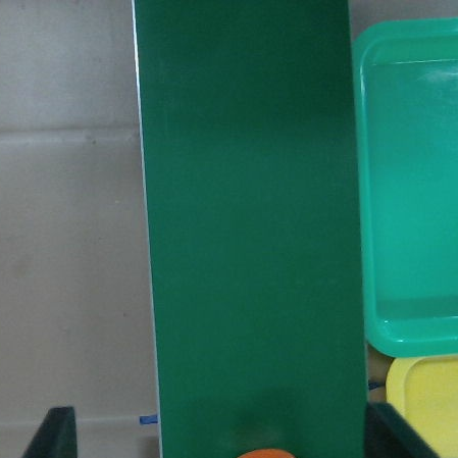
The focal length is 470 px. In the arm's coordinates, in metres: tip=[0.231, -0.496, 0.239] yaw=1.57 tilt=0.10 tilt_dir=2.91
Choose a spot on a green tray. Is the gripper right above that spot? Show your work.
Green tray: at (430, 77)
Where the gripper would land: (195, 331)
Gap right in the picture ≈ 0.204 m
Gap up in the picture ≈ 0.198 m
Picture right, in the arm's axes = (cos(yaw), sin(yaw)) = (cos(1.57), sin(1.57)) = (0.001, 1.000)
Picture up, in the arm's axes = (-sin(yaw), cos(yaw)) = (-1.000, 0.001)
Move = gap right × picture right + gap up × picture up = 0.204 × (0.001, 1.000) + 0.198 × (-1.000, 0.001) = (-0.198, 0.204) m
Target = tip + move = (0.231, -0.496) + (-0.198, 0.204) = (0.033, -0.292) m
Distance to move = √((-0.198)² + 0.204²) = 0.284 m
Lined up (within 0.02 m)? 0.284 ≥ 0.02, so no
